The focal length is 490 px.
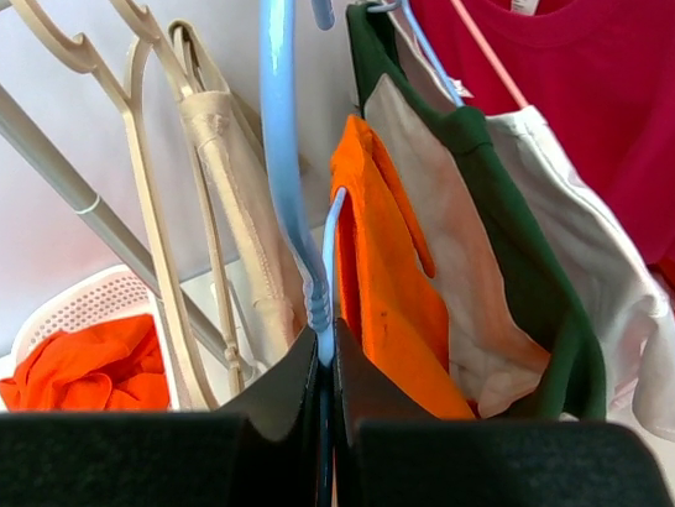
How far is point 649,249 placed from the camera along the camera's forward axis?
0.41m

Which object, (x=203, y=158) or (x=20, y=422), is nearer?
(x=20, y=422)

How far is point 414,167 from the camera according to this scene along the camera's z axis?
448 millimetres

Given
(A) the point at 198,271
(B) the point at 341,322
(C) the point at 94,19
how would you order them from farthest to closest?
(A) the point at 198,271
(C) the point at 94,19
(B) the point at 341,322

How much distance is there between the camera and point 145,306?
785 millimetres

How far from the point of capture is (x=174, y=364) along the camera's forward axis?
2.024 feet

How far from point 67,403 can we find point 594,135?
610 mm

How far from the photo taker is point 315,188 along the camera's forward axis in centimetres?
75.0

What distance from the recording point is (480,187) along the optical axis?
0.29 metres

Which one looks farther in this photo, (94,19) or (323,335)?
(94,19)

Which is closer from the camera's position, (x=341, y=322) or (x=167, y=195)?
(x=341, y=322)

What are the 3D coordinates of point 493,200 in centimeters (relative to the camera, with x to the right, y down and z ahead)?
(8.9, -3.0, 27.8)

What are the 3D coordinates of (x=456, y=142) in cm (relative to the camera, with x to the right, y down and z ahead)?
(7.1, -6.6, 29.3)

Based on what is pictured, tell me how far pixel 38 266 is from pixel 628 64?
75.9 cm

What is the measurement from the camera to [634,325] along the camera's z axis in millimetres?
277

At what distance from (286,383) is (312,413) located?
11 millimetres

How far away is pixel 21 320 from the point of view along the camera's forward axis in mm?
783

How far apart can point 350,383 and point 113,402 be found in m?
0.59

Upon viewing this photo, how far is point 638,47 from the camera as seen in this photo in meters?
0.29

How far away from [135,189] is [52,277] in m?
0.22

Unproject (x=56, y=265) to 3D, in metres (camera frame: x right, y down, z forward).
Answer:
(-0.423, 0.018, 0.717)

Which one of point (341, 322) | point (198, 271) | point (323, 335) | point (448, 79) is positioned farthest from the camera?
point (198, 271)

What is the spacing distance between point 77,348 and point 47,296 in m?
0.23
